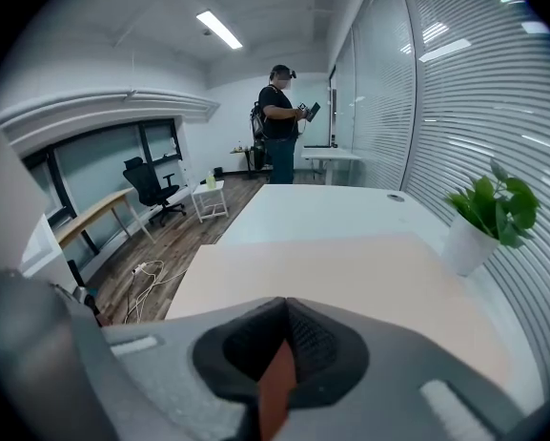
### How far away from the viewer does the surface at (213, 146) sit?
12.6 feet.

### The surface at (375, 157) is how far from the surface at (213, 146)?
13.7 feet.

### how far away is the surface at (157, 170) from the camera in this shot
8.3 feet.

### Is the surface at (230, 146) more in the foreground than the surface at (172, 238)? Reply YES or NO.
NO.

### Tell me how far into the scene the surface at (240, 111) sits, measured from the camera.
10.7 feet.

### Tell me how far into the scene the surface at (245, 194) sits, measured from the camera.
9.1 feet.

